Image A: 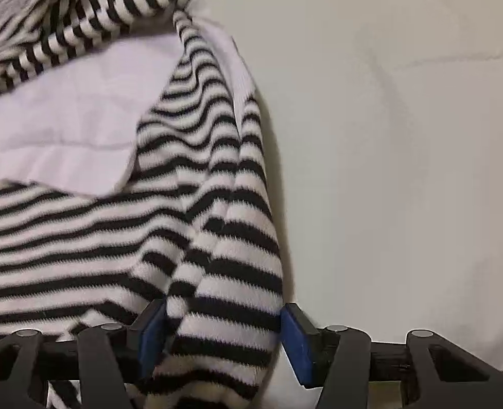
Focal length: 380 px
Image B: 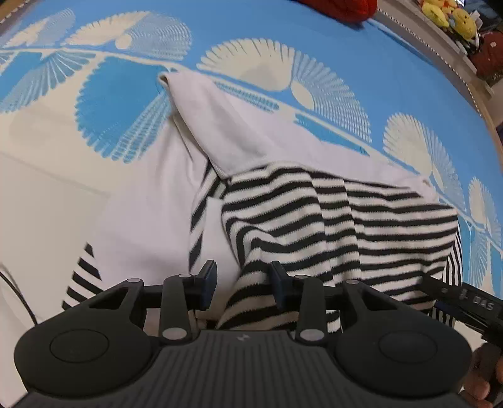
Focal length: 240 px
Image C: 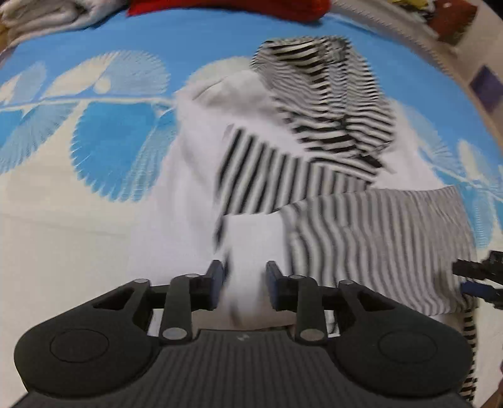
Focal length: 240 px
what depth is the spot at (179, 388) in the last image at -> 40mm
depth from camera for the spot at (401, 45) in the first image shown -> 248mm
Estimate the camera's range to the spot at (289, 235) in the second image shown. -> 192mm
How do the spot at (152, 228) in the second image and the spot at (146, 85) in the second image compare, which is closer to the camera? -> the spot at (152, 228) in the second image
